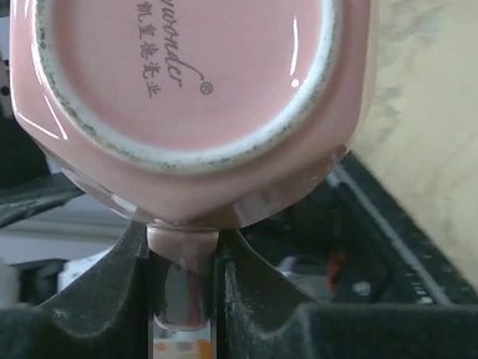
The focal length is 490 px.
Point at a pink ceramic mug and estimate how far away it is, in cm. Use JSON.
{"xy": [192, 16], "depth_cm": 8.8}
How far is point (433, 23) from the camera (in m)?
0.44
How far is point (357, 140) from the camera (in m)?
0.53
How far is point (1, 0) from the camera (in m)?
0.22
